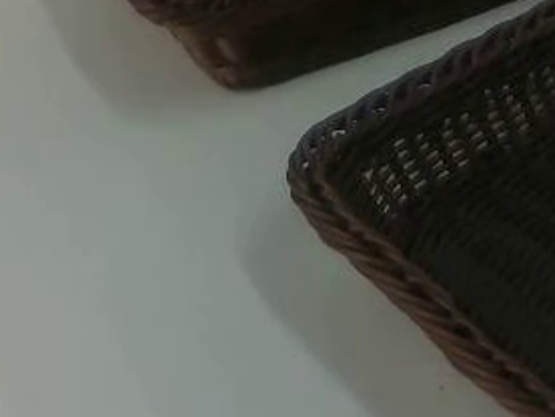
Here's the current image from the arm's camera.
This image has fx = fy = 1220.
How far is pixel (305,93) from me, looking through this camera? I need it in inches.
24.0
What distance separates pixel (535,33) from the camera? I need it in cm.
53.2
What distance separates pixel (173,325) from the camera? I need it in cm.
51.6
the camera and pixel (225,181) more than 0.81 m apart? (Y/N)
N.
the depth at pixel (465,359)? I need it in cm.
41.5
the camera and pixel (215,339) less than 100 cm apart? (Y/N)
Y.
